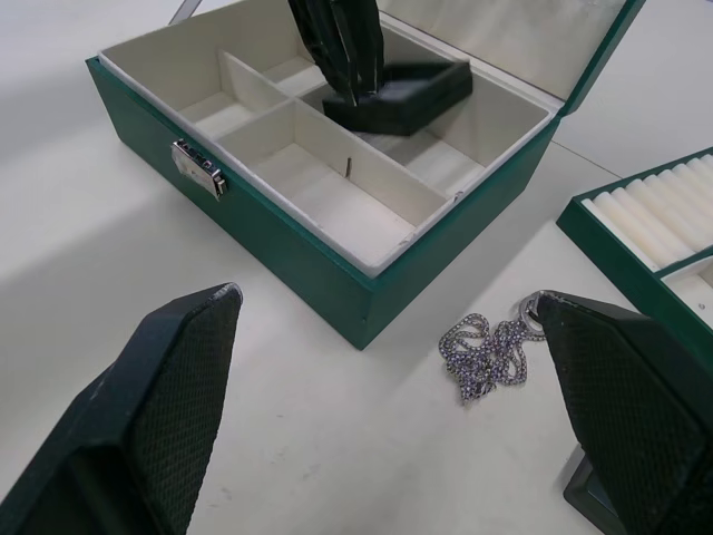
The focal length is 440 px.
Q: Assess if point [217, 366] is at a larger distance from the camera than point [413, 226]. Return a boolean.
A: false
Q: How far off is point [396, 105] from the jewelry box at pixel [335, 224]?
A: about 3.0 in
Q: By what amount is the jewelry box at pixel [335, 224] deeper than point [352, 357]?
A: about 1.8 in
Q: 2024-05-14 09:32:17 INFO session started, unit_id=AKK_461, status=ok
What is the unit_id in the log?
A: The unit_id is AKK_461.
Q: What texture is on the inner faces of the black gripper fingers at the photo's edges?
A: They have a fine, grid-like texture.
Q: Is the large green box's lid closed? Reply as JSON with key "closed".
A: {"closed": "no"}
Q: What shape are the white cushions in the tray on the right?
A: Long, rounded rolls
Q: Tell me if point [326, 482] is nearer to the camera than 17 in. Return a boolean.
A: true
